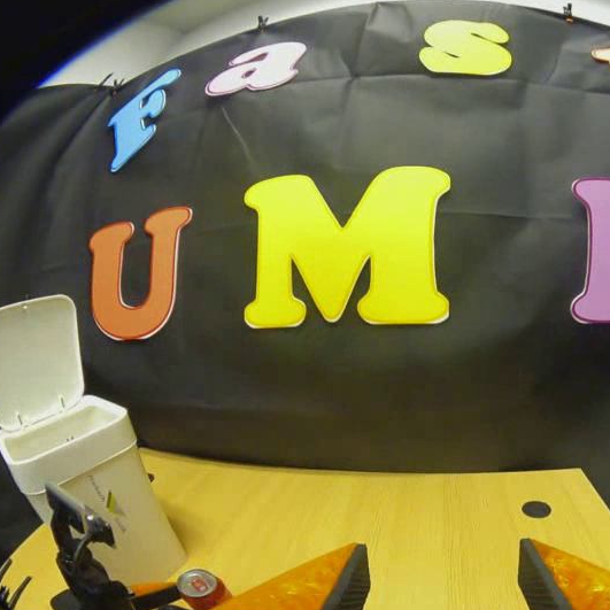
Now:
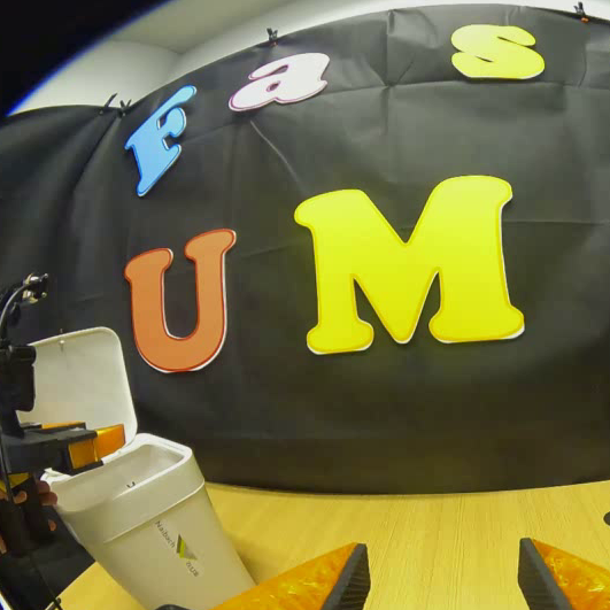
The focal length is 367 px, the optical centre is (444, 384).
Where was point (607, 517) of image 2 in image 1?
[525, 507]
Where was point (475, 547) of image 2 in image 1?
[392, 528]
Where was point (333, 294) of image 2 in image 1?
[271, 272]
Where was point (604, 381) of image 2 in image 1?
[527, 372]
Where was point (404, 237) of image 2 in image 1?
[342, 221]
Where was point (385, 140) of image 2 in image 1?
[339, 129]
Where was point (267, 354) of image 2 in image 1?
[208, 326]
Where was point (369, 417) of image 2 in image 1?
[296, 393]
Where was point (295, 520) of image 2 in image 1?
[224, 490]
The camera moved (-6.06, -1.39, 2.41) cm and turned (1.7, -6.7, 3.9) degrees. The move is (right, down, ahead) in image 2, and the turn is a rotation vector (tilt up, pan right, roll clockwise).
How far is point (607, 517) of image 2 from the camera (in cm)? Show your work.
Same point in image 1: (525, 507)
Lens distortion: too large to triangulate
Estimated depth ≈ 61.0 cm
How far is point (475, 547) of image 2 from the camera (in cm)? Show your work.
Same point in image 1: (392, 528)
Lens distortion: too large to triangulate
Estimated depth ≈ 56.8 cm
